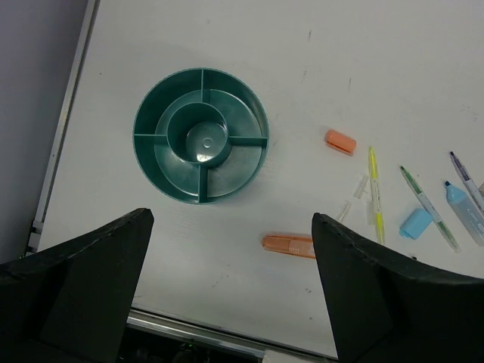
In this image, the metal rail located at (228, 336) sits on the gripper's left.
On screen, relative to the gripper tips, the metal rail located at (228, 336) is lower.
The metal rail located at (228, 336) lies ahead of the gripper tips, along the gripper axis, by 2 cm.
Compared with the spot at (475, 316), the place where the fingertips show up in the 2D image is higher.
